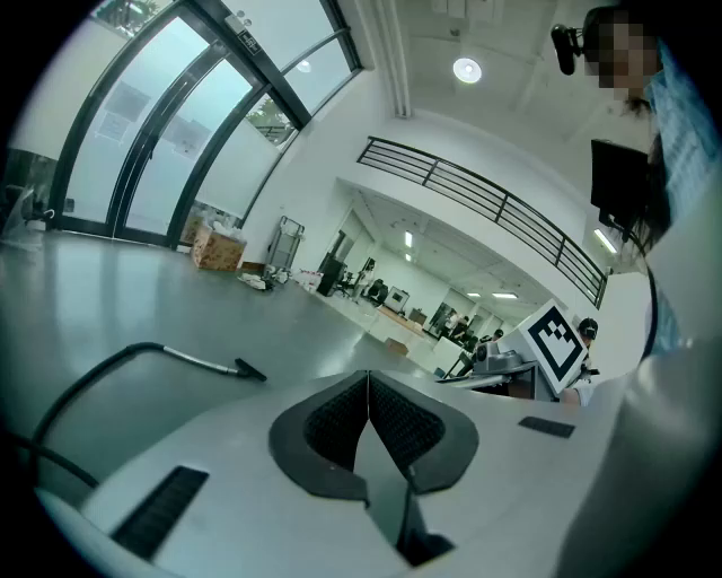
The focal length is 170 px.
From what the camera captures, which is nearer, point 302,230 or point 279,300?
point 279,300

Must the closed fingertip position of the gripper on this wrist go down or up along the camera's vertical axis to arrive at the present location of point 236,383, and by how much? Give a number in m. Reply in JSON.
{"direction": "down", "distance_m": 0.502}

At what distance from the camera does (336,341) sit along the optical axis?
2.12 meters

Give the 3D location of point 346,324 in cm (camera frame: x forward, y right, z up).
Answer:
(289.3, -28.5, -56.2)

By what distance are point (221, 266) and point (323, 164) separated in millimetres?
2454

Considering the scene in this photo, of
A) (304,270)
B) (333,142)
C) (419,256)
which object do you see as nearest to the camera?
(333,142)

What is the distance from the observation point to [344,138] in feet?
8.58

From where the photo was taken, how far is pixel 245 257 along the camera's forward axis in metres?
2.45

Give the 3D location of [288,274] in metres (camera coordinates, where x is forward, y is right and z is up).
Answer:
(3.150, -1.463, 0.333)

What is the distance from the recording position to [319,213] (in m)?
3.43

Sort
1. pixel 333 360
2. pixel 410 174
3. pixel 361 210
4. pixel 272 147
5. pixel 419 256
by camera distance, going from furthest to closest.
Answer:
pixel 419 256
pixel 361 210
pixel 410 174
pixel 272 147
pixel 333 360

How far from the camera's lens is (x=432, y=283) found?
7148mm

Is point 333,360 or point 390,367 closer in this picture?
point 333,360

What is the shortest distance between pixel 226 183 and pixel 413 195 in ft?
9.73

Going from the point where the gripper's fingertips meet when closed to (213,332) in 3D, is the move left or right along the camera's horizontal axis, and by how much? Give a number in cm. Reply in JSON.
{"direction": "left", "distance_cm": 115.0}

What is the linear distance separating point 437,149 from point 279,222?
3.39m

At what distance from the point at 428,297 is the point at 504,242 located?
5001mm

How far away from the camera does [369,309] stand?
20.785 ft

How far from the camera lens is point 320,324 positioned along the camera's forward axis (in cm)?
231.8

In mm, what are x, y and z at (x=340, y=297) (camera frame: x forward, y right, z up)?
(5647, -779, -185)

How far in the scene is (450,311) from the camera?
7.14 metres

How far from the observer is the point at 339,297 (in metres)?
5.54

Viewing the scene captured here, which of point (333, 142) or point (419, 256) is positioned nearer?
point (333, 142)

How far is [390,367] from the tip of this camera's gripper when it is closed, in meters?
2.34

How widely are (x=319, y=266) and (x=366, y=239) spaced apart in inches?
118.87

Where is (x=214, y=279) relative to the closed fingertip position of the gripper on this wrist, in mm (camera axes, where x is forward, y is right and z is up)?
(1557, -1791, 205)

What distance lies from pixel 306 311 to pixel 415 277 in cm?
589.1
